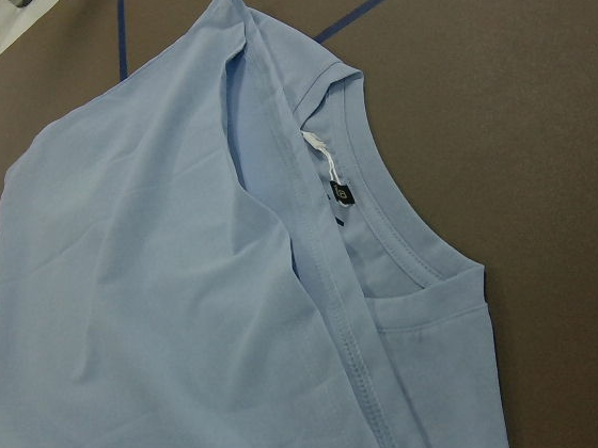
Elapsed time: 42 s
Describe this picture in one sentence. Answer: A light blue garment with a round neckline lies partly folded over itself on a flat surface, with a small tag on a white string near its neck.
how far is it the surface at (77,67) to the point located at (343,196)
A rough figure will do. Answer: 0.43 m
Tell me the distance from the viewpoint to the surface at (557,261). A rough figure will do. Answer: 0.22 m
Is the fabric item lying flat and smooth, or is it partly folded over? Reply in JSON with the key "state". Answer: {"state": "partly folded over"}
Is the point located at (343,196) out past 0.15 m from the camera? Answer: yes
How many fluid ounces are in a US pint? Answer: There are 16 US fluid ounces in a US pint.
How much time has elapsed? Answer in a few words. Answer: 42 seconds
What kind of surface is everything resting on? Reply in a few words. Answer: A flat brown surface with dark blue lines
